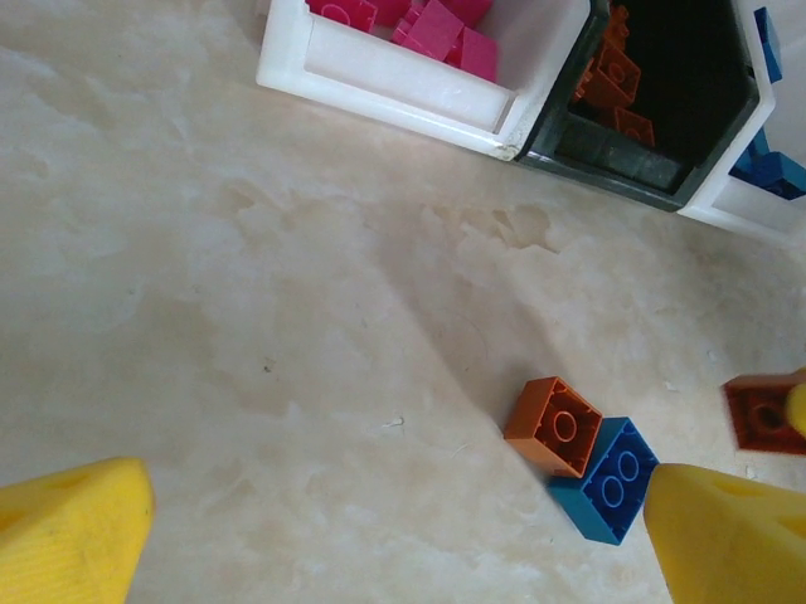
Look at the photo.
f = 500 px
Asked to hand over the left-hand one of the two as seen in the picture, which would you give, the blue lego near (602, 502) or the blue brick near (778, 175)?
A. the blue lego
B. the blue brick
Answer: A. the blue lego
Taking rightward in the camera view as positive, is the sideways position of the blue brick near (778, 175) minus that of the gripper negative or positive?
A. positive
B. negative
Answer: A. positive
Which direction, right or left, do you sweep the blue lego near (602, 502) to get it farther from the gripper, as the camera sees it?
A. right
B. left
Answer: A. right
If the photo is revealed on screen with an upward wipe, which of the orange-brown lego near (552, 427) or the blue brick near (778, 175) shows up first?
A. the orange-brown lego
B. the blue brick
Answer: A. the orange-brown lego
